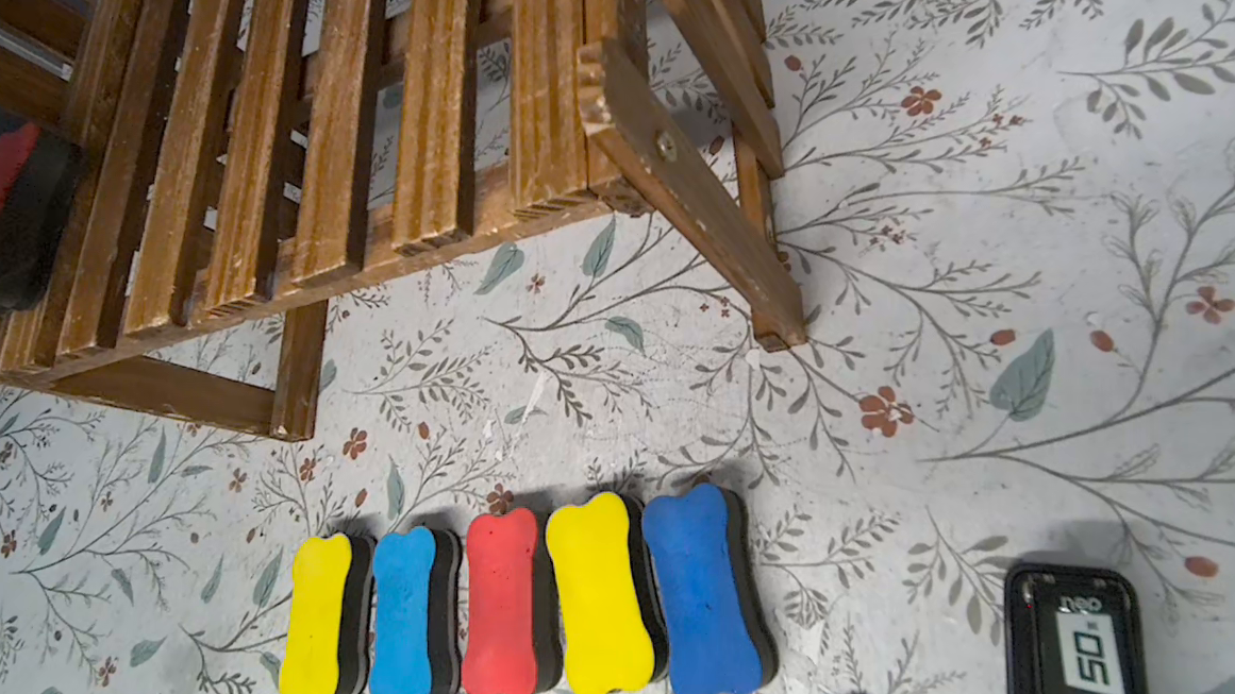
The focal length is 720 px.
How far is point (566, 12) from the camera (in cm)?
20.2
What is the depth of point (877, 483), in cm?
27.3
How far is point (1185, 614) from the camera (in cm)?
22.2
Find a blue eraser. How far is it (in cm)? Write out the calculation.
Pixel: (695, 528)
Opposite edges: (661, 602), (754, 583)
Span in the image = √((754 − 661)² + (602 − 583)²) = 95 px
Real span ≈ 3.6 cm
Depth = focal length × real span ÷ span in the image = 720 × 3.6 ÷ 95 = 27.3 cm
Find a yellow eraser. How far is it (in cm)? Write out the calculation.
Pixel: (616, 652)
Opposite edges: (562, 605), (652, 584)
Span in the image = √((652 − 562)² + (605 − 584)²) = 92 px
Real span ≈ 3.8 cm
Depth = focal length × real span ÷ span in the image = 720 × 3.8 ÷ 92 = 29.7 cm
